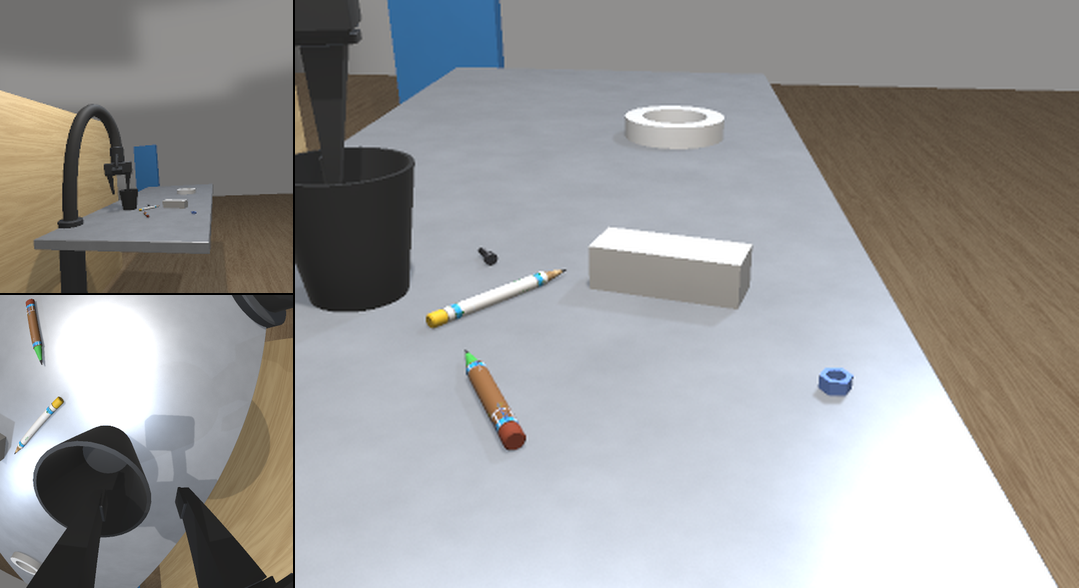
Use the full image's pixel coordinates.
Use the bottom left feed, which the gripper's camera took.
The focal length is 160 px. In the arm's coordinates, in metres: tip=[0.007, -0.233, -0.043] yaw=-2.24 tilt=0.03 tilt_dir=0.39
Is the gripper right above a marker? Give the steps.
Marker: at (34, 328)
Spot straight below the gripper: (141, 485)
Error right in the picture: about -0.112 m
Error up in the picture: about 0.163 m
Picture right, in the arm's axes = (cos(yaw), sin(yaw)) = (cos(-2.24), sin(-2.24)) = (-0.620, -0.784)
Picture up, in the arm's axes = (-sin(yaw), cos(yaw)) = (0.784, -0.620)
Move = error right * picture right + error up * picture up = -0.112 * (-0.620, -0.784) + 0.163 * (0.784, -0.620) = (0.197, -0.013) m
Target = tip + move = (0.007, -0.233) + (0.197, -0.013) = (0.204, -0.246) m
Length of the move = sqrt(0.197^2 + (-0.013)^2) = 0.197 m
Lined up (within 0.02 m)? 0.197 >= 0.02, so no
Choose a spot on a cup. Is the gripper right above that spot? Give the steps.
Cup: at (91, 472)
Spot straight below the gripper: (141, 485)
Error right in the picture: about -0.057 m
Error up in the picture: about -0.015 m (measured in the arm's xy plane; from this camera angle, the point appears above the landing spot)
Picture right, in the arm's axes = (cos(yaw), sin(yaw)) = (cos(-2.24), sin(-2.24)) = (-0.620, -0.784)
Picture up, in the arm's axes = (-sin(yaw), cos(yaw)) = (0.784, -0.620)
Move = error right * picture right + error up * picture up = -0.057 * (-0.620, -0.784) + (-0.015) * (0.784, -0.620) = (0.024, 0.054) m
Target = tip + move = (0.007, -0.233) + (0.024, 0.054) = (0.031, -0.179) m
Length of the move = sqrt(0.024^2 + 0.054^2) = 0.059 m
Lined up (within 0.02 m)? 0.059 >= 0.02, so no
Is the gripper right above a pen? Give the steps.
Pen: at (40, 422)
Spot straight below the gripper: (141, 485)
Error right in the picture: about -0.115 m
Error up in the picture: about 0.050 m
Picture right, in the arm's axes = (cos(yaw), sin(yaw)) = (cos(-2.24), sin(-2.24)) = (-0.620, -0.784)
Picture up, in the arm's axes = (-sin(yaw), cos(yaw)) = (0.784, -0.620)
Move = error right * picture right + error up * picture up = -0.115 * (-0.620, -0.784) + 0.050 * (0.784, -0.620) = (0.111, 0.059) m
Target = tip + move = (0.007, -0.233) + (0.111, 0.059) = (0.118, -0.174) m
Length of the move = sqrt(0.111^2 + 0.059^2) = 0.126 m
Lined up (within 0.02 m)? 0.126 >= 0.02, so no
